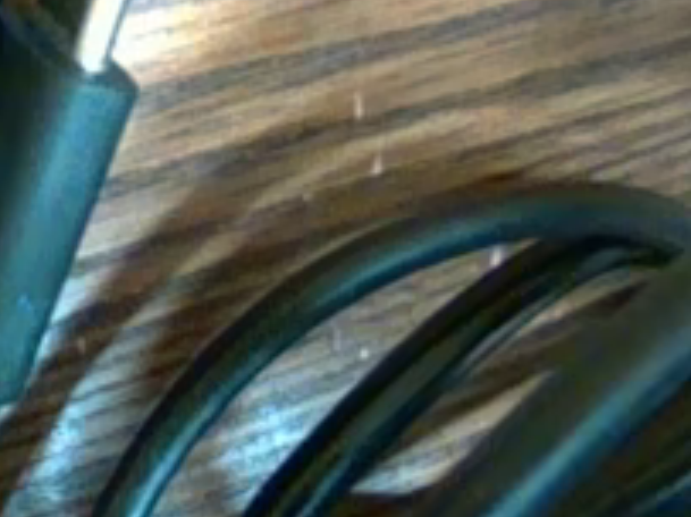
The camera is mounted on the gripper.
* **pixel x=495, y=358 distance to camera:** 4.1 inches
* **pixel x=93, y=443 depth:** 3.5 inches
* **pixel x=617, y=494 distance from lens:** 3.9 inches
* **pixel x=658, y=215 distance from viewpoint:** 4.1 inches
